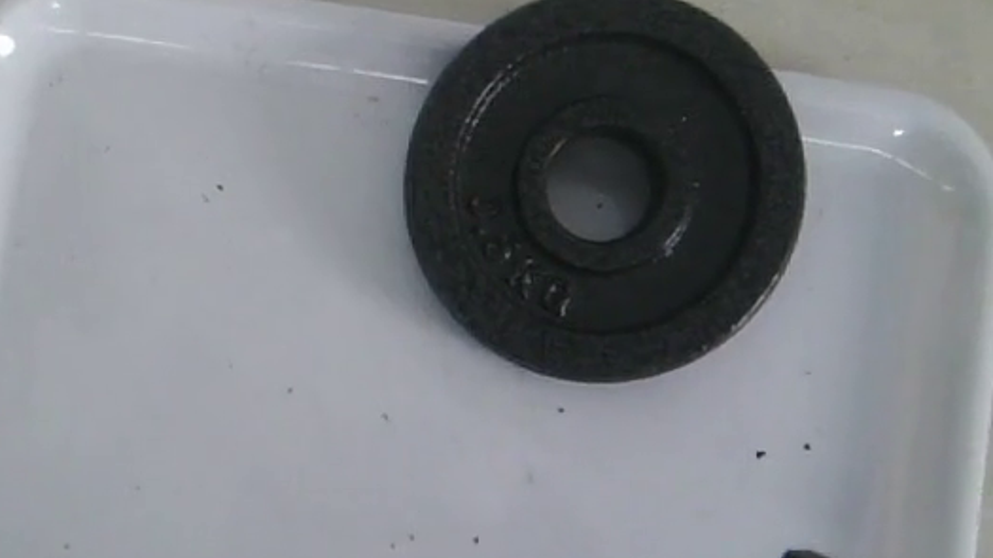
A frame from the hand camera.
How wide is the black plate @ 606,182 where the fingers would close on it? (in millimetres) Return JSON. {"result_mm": 89}
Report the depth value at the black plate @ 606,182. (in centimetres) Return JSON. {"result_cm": 22.0}
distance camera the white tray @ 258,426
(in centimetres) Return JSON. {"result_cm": 23.0}
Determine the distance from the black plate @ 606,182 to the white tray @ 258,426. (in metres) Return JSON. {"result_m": 0.102}
